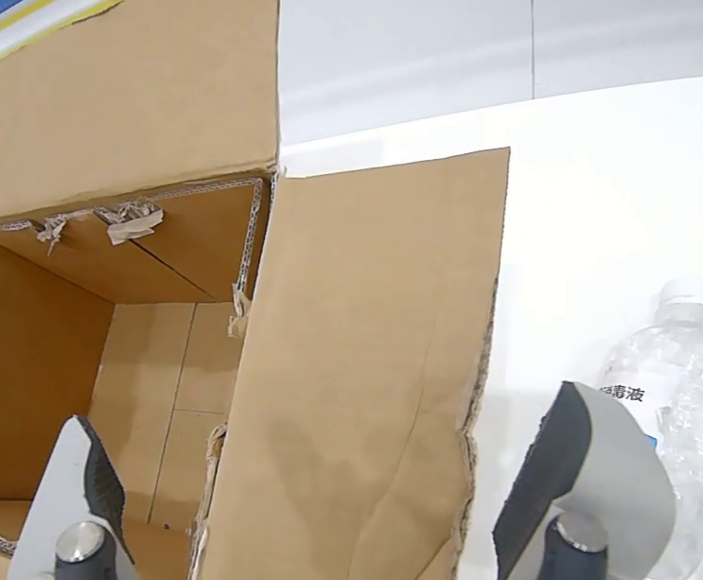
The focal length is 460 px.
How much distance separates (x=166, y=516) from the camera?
0.383 m

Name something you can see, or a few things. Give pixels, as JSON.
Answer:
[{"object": "clear plastic bottle", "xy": [680, 419]}]

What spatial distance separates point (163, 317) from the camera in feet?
1.560

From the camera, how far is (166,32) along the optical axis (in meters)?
0.304

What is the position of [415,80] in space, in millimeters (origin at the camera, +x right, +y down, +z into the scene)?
(169, -564, 1369)

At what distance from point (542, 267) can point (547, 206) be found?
52 millimetres

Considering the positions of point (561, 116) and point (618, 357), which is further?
point (561, 116)

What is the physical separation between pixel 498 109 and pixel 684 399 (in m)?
0.287

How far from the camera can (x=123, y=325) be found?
0.491m

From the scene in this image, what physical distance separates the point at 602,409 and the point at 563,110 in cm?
38.7

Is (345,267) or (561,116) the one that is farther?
(561,116)

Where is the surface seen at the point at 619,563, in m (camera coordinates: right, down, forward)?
(0.044, 0.045, 0.069)

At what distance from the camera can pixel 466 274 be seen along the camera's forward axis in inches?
8.23

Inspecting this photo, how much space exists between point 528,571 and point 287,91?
64.40 inches

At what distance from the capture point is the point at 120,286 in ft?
1.488

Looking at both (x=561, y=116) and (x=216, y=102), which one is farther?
(x=561, y=116)

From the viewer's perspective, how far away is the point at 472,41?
135.9 centimetres

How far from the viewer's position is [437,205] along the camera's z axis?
225 millimetres
